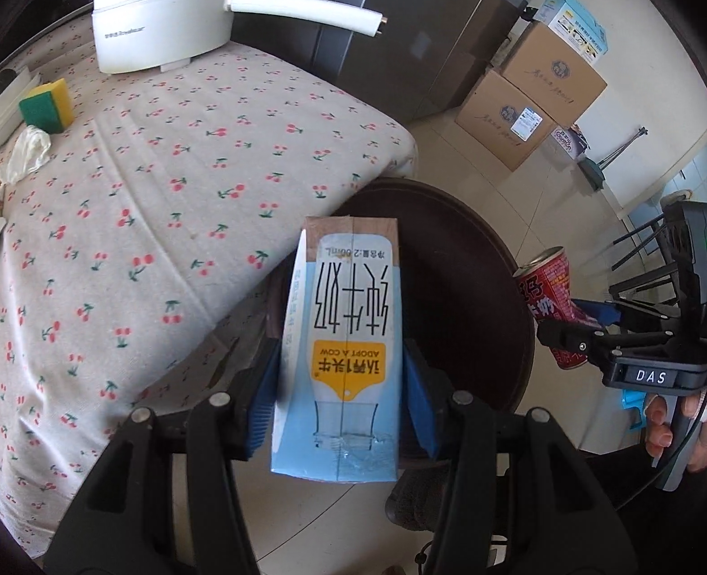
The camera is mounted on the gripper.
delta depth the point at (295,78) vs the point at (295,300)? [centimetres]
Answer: Just about 13.9 cm.
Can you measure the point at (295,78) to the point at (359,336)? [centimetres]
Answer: Just about 31.0 cm.
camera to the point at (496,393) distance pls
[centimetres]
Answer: Its depth is about 23.5 cm.
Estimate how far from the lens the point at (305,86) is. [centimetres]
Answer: 24.7 cm, roughly.
